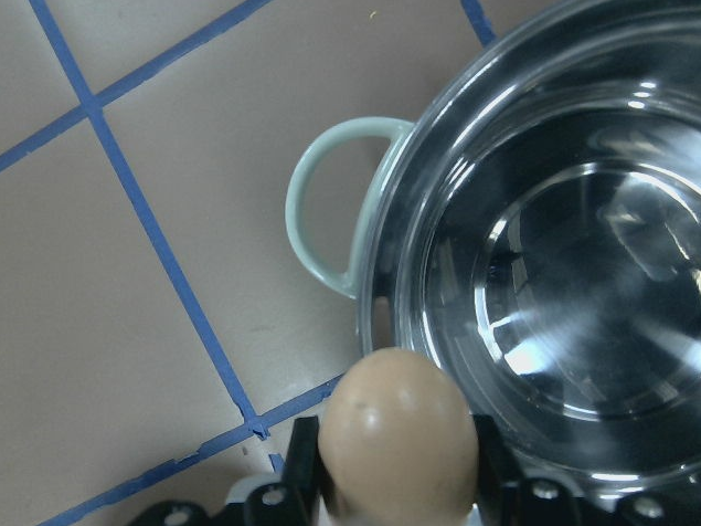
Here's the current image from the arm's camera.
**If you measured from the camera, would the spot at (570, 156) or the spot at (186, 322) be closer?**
spot at (570, 156)

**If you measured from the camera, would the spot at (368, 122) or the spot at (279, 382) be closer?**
spot at (368, 122)

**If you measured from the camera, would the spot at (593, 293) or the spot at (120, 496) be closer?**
spot at (593, 293)

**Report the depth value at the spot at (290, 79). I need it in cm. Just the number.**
31.8

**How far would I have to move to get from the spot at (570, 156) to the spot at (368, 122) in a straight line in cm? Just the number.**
11.1

